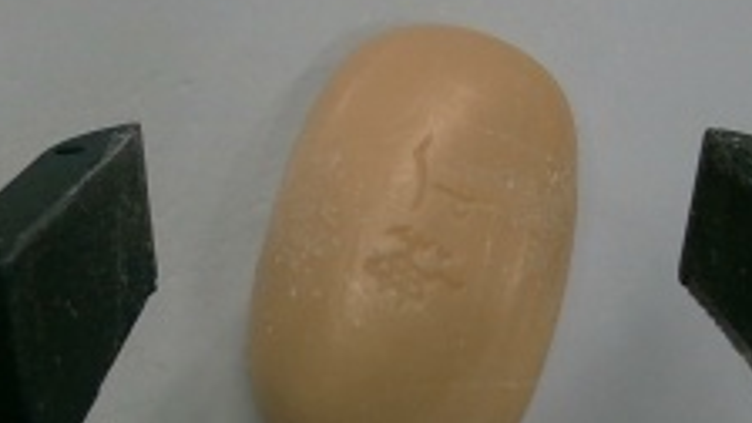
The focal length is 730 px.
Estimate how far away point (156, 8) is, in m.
0.17
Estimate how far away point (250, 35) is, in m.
0.17
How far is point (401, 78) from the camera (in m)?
0.14
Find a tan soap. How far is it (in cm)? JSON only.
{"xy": [417, 253], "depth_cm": 13.3}
